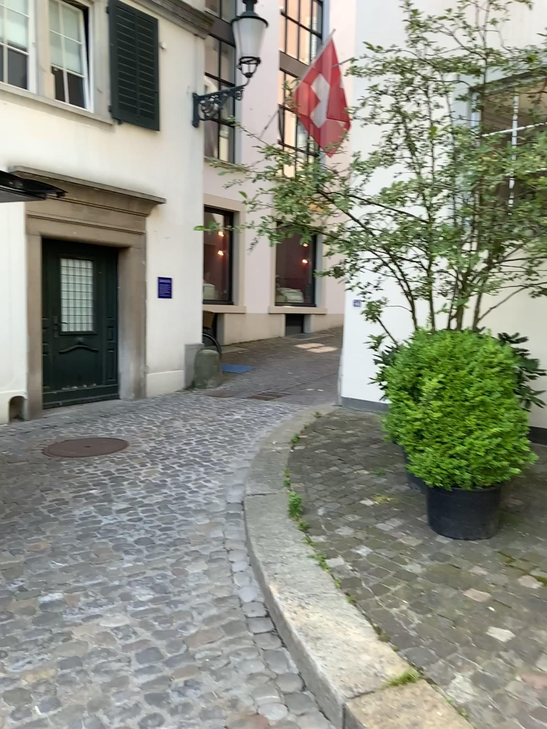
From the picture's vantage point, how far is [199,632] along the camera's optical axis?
2.47 meters

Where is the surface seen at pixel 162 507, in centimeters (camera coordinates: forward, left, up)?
(388, 72, -92)

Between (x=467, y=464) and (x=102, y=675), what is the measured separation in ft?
6.26

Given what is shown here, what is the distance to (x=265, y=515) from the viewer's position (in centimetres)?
357

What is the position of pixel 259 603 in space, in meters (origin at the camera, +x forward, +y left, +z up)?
(2.71, 0.07, -1.08)

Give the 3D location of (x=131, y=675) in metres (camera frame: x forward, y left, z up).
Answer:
(2.19, 0.52, -1.13)

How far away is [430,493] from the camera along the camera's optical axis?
334 cm

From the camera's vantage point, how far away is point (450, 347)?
3131mm

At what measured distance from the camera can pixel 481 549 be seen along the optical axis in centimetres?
302

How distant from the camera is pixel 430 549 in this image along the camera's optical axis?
301cm

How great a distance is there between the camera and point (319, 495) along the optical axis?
3830mm

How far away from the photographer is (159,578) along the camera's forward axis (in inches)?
116

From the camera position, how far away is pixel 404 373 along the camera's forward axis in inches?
127

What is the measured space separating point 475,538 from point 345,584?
0.82 meters

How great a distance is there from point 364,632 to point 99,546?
160 cm

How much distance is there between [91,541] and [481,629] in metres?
2.07
